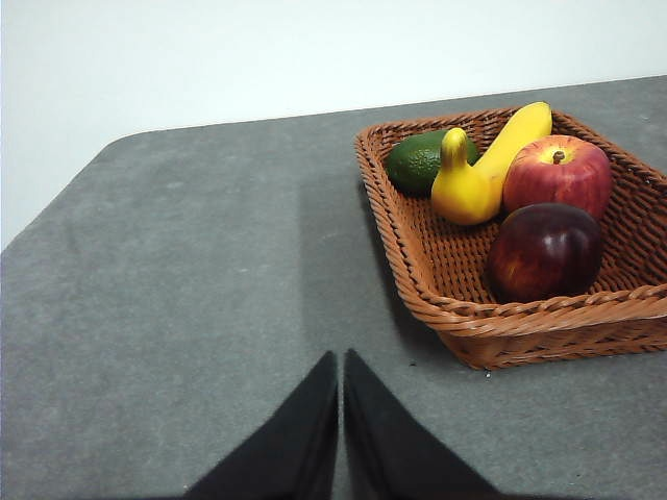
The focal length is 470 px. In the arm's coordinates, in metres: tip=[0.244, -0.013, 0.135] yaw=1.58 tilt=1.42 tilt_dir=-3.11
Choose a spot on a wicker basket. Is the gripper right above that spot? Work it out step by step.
Wicker basket: at (542, 318)
Going straight down, the gripper lands: below the picture
Offset right in the picture ≈ 0.084 m
Offset up in the picture ≈ 0.079 m
Picture right, in the arm's axes = (cos(yaw), sin(yaw)) = (cos(1.58), sin(1.58)) = (-0.009, 1.000)
Picture up, in the arm's axes = (-sin(yaw), cos(yaw)) = (-1.000, -0.009)
Move = offset right * picture right + offset up * picture up = 0.084 * (-0.009, 1.000) + 0.079 * (-1.000, -0.009) = (-0.080, 0.083) m
New position = tip + move = (0.244, -0.013) + (-0.080, 0.083) = (0.164, 0.070) m
Distance to move = sqrt((-0.080)^2 + 0.083^2) = 0.115 m
Lined up (within 0.02 m)? 0.115 >= 0.02, so no
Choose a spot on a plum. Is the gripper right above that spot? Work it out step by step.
Plum: at (544, 251)
Going straight down, the gripper lands: below the picture
Offset right in the picture ≈ 0.104 m
Offset up in the picture ≈ 0.133 m
Picture right, in the arm's axes = (cos(yaw), sin(yaw)) = (cos(1.58), sin(1.58)) = (-0.009, 1.000)
Picture up, in the arm's axes = (-sin(yaw), cos(yaw)) = (-1.000, -0.009)
Move = offset right * picture right + offset up * picture up = 0.104 * (-0.009, 1.000) + 0.133 * (-1.000, -0.009) = (-0.134, 0.103) m
New position = tip + move = (0.244, -0.013) + (-0.134, 0.103) = (0.110, 0.090) m
Distance to move = sqrt((-0.134)^2 + 0.103^2) = 0.169 m
Lined up (within 0.02 m)? 0.169 >= 0.02, so no
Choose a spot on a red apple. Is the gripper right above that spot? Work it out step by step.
Red apple: at (558, 172)
Going straight down, the gripper lands: below the picture
Offset right in the picture ≈ 0.139 m
Offset up in the picture ≈ 0.208 m
Picture right, in the arm's axes = (cos(yaw), sin(yaw)) = (cos(1.58), sin(1.58)) = (-0.009, 1.000)
Picture up, in the arm's axes = (-sin(yaw), cos(yaw)) = (-1.000, -0.009)
Move = offset right * picture right + offset up * picture up = 0.139 * (-0.009, 1.000) + 0.208 * (-1.000, -0.009) = (-0.209, 0.137) m
New position = tip + move = (0.244, -0.013) + (-0.209, 0.137) = (0.035, 0.124) m
Distance to move = sqrt((-0.209)^2 + 0.137^2) = 0.250 m
Lined up (within 0.02 m)? 0.250 >= 0.02, so no
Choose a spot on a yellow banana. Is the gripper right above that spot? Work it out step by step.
Yellow banana: at (516, 136)
Going straight down, the gripper lands: below the picture
Offset right in the picture ≈ 0.141 m
Offset up in the picture ≈ 0.298 m
Picture right, in the arm's axes = (cos(yaw), sin(yaw)) = (cos(1.58), sin(1.58)) = (-0.009, 1.000)
Picture up, in the arm's axes = (-sin(yaw), cos(yaw)) = (-1.000, -0.009)
Move = offset right * picture right + offset up * picture up = 0.141 * (-0.009, 1.000) + 0.298 * (-1.000, -0.009) = (-0.299, 0.138) m
New position = tip + move = (0.244, -0.013) + (-0.299, 0.138) = (-0.055, 0.125) m
Distance to move = sqrt((-0.299)^2 + 0.138^2) = 0.329 m
Lined up (within 0.02 m)? 0.329 >= 0.02, so no
